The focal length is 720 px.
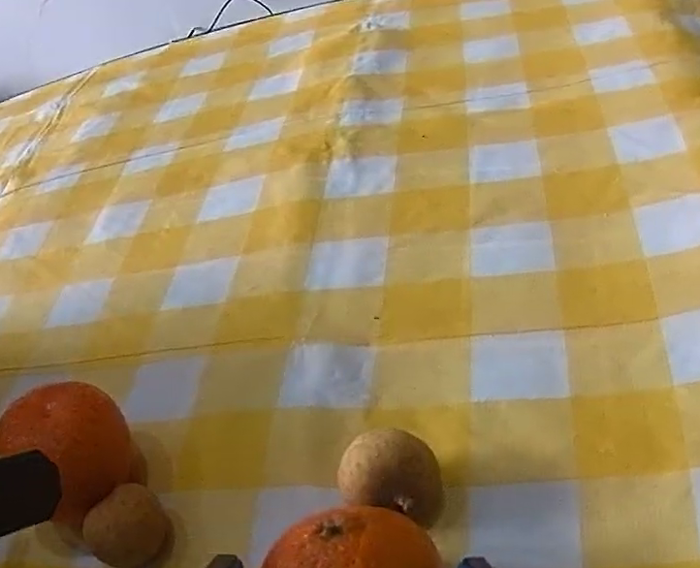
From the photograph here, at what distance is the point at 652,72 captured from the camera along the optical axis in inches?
12.59

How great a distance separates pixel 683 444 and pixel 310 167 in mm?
209

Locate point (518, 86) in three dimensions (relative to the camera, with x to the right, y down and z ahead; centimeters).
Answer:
(8.2, -9.9, 34.4)

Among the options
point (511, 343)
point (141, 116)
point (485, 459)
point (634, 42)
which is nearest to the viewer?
point (485, 459)

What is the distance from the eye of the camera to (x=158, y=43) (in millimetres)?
1700

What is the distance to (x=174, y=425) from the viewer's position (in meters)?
0.239

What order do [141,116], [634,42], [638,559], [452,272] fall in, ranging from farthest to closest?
[141,116] → [634,42] → [452,272] → [638,559]

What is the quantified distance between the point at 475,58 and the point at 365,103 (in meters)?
0.067

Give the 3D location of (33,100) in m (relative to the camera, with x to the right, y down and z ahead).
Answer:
(-0.248, -0.153, 0.529)

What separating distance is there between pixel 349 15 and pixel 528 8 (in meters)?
0.121

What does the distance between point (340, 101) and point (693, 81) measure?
6.94 inches

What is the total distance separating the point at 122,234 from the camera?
33.9cm

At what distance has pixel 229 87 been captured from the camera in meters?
0.430

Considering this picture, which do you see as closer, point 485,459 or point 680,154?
point 485,459

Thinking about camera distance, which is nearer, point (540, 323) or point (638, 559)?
point (638, 559)

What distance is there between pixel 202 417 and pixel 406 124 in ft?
0.575

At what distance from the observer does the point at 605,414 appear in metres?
0.200

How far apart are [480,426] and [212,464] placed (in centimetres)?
8.5

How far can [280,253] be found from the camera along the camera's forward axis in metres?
0.291

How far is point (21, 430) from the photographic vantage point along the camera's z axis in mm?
205

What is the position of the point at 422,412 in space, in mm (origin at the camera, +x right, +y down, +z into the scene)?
(22, 39, 218)

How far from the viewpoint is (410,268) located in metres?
0.267

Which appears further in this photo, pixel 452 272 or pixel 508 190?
pixel 508 190
